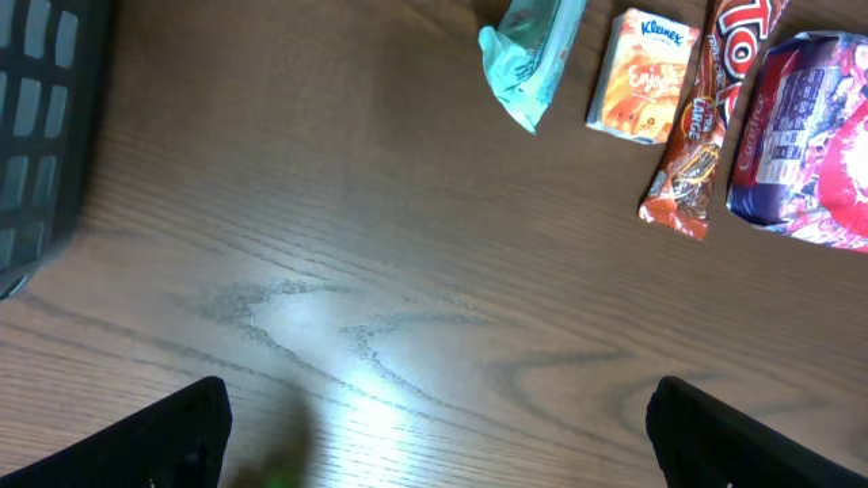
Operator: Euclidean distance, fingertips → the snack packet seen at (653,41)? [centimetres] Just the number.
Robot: 27.7
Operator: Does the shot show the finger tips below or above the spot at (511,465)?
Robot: Above
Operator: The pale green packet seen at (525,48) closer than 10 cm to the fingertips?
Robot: No
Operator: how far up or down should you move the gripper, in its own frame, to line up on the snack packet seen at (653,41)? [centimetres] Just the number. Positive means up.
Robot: 6.6
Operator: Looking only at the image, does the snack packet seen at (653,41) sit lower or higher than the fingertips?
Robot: Higher
